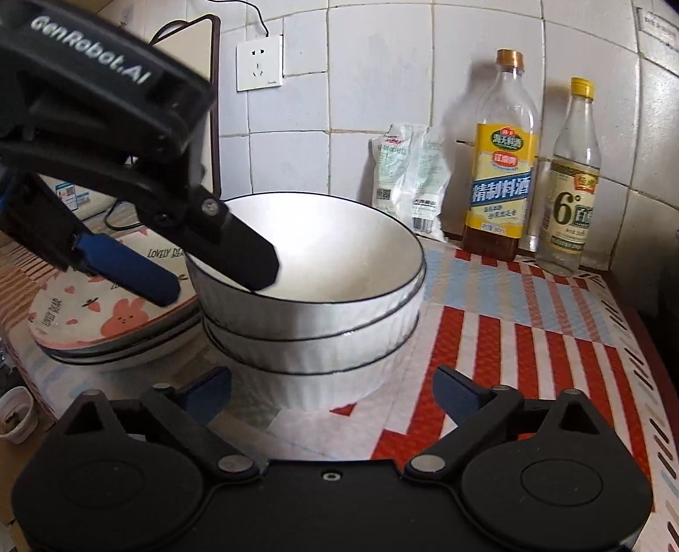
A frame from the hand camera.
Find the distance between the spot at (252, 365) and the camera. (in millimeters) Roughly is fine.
around 129 millimeters
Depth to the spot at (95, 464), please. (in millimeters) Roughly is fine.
around 42 millimeters
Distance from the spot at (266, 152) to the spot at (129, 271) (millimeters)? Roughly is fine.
around 441 millimeters
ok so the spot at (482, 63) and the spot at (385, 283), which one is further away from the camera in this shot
the spot at (482, 63)
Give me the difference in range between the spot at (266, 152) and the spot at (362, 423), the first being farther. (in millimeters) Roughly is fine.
around 346 millimeters
